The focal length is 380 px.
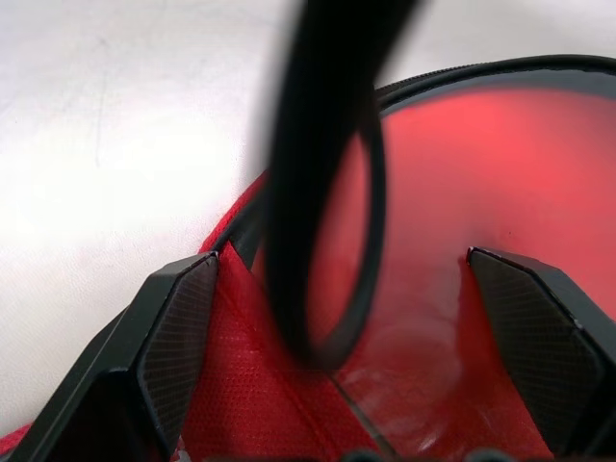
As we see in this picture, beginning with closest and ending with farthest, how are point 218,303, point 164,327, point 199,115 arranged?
point 164,327 → point 218,303 → point 199,115

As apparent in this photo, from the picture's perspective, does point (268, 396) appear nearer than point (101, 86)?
Yes

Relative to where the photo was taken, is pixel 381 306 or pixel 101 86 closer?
pixel 381 306

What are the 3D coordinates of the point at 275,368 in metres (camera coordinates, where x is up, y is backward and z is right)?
(-0.031, -0.085, -0.006)

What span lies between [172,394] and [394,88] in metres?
0.11

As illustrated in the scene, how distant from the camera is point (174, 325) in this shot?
0.07 meters

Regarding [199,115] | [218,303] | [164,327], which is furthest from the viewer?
[199,115]

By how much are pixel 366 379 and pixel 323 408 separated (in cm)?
1.2

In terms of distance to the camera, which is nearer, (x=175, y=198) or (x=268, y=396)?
(x=268, y=396)

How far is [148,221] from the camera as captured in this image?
114 mm

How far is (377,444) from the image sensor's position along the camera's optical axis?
8.2cm

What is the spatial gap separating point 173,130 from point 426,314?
0.332 feet

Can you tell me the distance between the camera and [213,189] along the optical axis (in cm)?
12.1

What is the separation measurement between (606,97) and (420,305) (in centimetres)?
9.8

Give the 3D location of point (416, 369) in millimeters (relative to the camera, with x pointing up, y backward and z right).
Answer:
(-33, -90, 27)

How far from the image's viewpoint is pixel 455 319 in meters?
0.10

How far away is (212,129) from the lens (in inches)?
5.21

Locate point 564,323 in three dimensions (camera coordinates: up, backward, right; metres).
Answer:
(-0.016, -0.065, 0.045)

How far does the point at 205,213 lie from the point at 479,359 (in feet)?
0.28

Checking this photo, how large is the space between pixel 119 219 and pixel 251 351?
2.35 inches

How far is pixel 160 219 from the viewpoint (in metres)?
0.12

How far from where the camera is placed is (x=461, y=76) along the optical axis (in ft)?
0.42

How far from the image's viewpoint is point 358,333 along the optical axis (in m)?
0.09
